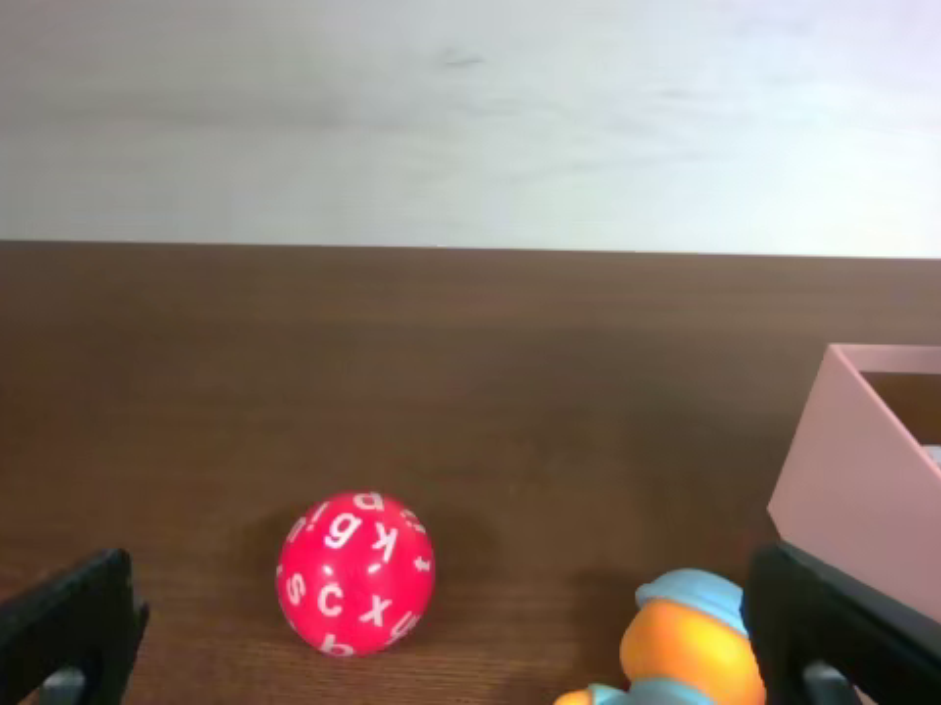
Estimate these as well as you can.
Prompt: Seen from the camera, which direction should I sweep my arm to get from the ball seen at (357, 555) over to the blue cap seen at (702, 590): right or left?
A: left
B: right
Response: B

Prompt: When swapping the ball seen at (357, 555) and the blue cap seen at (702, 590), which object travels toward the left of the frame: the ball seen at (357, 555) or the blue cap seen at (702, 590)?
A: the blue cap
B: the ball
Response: A

